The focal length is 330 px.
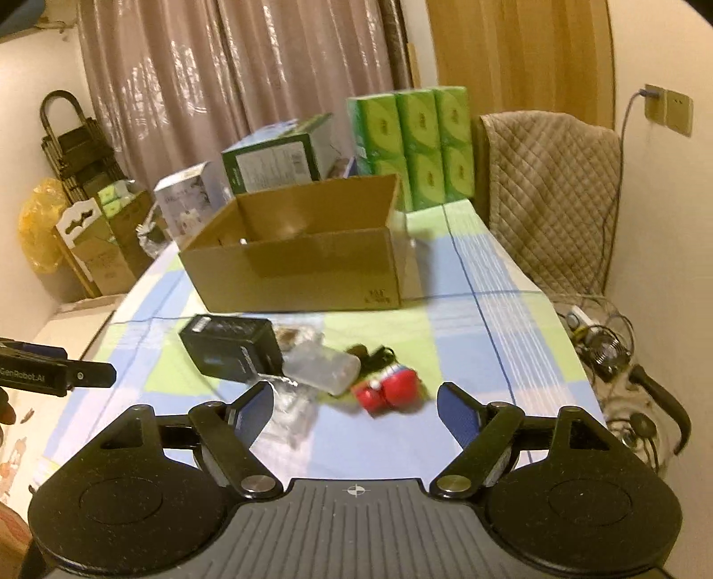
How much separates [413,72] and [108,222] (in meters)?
1.318

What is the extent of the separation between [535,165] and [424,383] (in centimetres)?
63.4

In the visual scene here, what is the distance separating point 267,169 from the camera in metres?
0.632

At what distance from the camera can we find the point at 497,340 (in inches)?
15.61

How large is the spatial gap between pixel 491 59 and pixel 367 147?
0.401m

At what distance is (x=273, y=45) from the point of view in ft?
3.851

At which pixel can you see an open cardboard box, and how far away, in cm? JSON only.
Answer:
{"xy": [303, 271], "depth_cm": 45.0}

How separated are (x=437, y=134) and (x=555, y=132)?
0.322 m

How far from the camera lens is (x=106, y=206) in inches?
51.17

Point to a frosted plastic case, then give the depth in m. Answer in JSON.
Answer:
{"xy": [322, 367], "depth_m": 0.350}

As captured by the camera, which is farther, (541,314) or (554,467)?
(541,314)

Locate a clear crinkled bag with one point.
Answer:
(290, 409)

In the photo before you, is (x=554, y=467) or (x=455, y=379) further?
(x=455, y=379)

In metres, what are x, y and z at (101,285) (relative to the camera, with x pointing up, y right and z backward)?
(0.106, -1.200, -1.238)

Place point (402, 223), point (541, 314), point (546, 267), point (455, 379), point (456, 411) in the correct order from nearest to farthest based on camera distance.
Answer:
point (456, 411) → point (455, 379) → point (541, 314) → point (402, 223) → point (546, 267)

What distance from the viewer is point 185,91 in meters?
1.332

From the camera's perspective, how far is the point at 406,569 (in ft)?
0.120

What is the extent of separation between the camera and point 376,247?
408mm

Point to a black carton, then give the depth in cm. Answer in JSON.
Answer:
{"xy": [231, 350], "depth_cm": 37.9}

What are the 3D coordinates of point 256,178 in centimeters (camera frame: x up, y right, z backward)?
(27.5, -21.0, -64.9)

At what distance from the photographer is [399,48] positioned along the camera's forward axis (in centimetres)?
115.2
